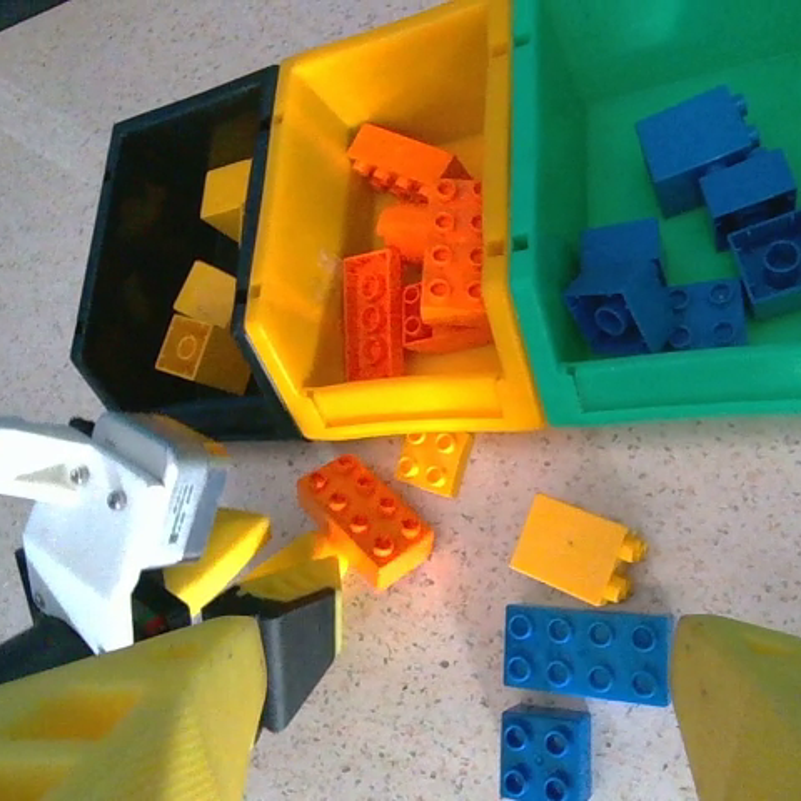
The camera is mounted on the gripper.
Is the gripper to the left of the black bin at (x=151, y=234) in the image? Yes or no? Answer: No.
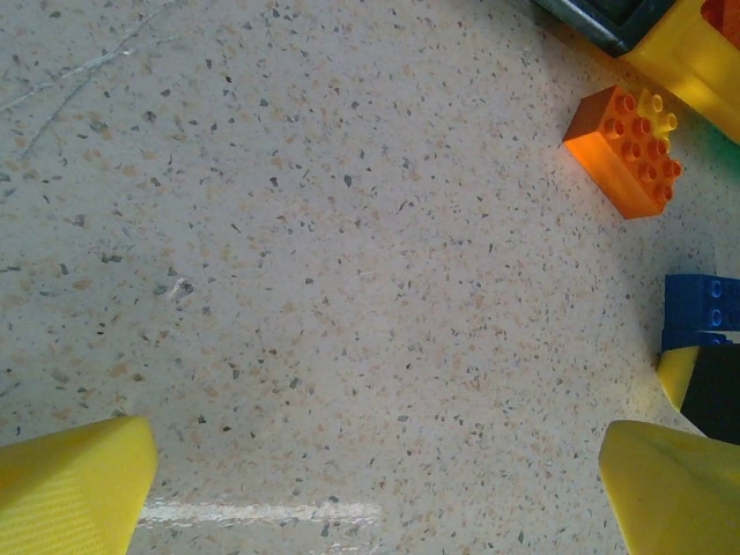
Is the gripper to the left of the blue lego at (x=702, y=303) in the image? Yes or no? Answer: Yes.
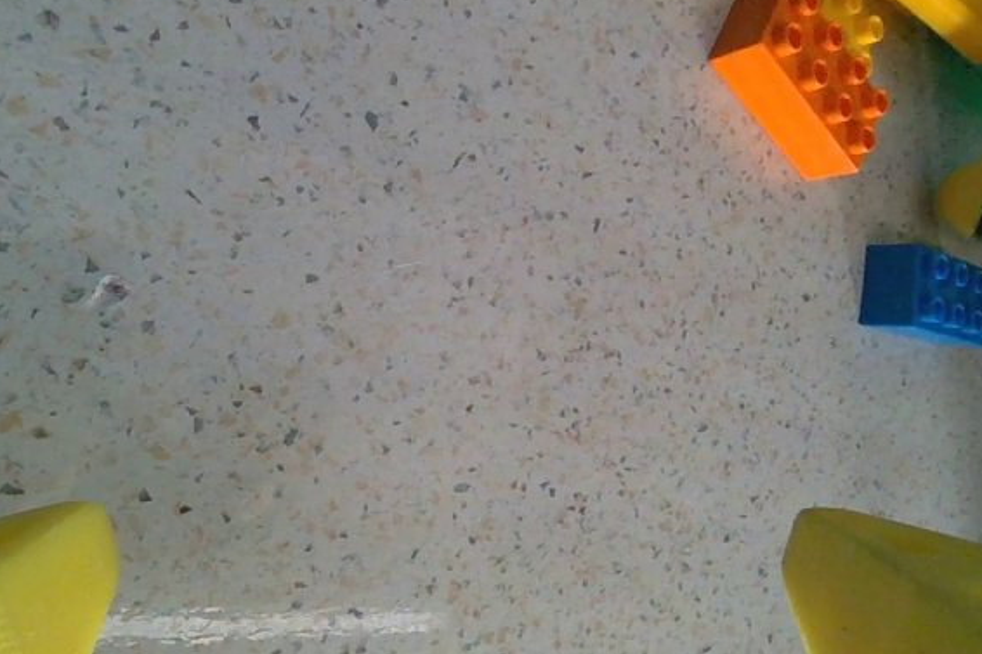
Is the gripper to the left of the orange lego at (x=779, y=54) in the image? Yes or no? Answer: Yes.
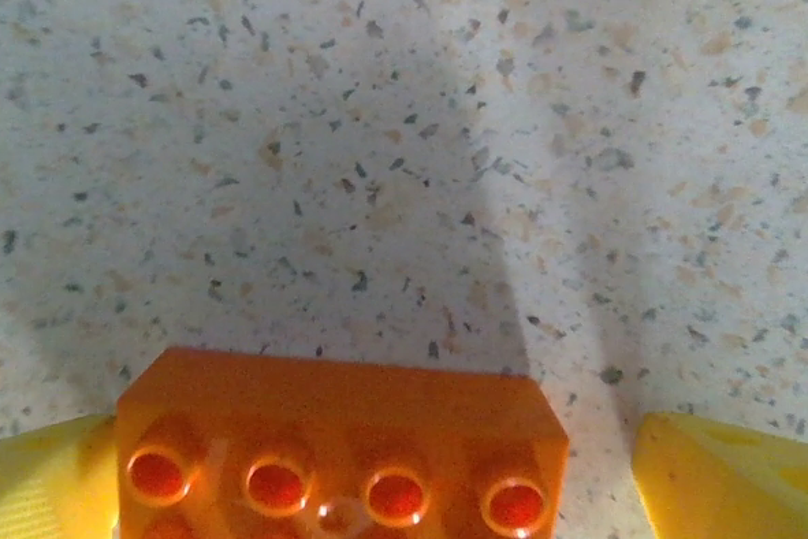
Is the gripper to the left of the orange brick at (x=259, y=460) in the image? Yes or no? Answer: No.
